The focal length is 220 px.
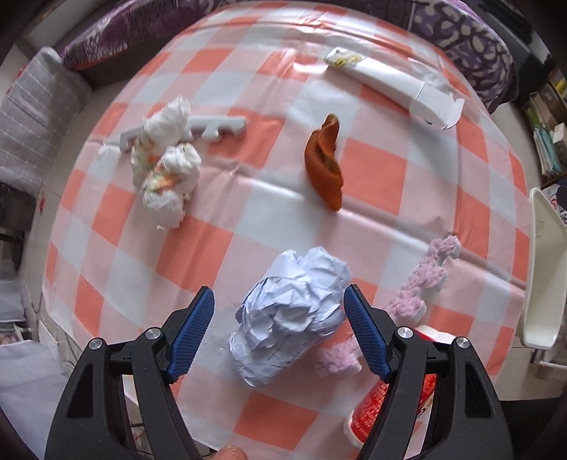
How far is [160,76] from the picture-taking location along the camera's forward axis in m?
0.212

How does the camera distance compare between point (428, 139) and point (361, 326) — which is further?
point (428, 139)

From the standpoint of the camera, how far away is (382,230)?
152mm

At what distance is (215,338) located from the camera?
0.149 meters

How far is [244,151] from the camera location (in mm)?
174

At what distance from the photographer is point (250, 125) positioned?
0.588ft

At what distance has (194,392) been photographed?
140 millimetres

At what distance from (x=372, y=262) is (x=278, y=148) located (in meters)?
0.118

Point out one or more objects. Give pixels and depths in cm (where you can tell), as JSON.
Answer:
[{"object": "checked tablecloth", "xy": [220, 248], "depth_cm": 16.1}, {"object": "white carton", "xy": [397, 85], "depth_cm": 15.5}, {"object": "grey cushion", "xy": [32, 117]}, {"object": "pink fluffy strip", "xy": [418, 283], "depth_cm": 13.0}, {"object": "red cup", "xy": [372, 414]}, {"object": "orange peel", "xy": [324, 163], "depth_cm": 14.6}]

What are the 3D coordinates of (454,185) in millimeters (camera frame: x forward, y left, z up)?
(152, -163, 46)

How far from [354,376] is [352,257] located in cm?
9.4

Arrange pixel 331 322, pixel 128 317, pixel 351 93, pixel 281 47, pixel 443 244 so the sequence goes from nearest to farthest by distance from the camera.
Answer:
1. pixel 331 322
2. pixel 443 244
3. pixel 128 317
4. pixel 351 93
5. pixel 281 47

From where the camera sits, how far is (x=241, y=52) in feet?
0.668

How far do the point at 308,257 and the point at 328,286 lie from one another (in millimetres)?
21

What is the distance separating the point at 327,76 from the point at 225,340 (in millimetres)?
269

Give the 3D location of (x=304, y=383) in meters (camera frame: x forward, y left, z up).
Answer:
(0.136, -0.019, -0.112)

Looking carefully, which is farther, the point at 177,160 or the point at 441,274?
the point at 177,160

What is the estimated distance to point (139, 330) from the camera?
154 mm
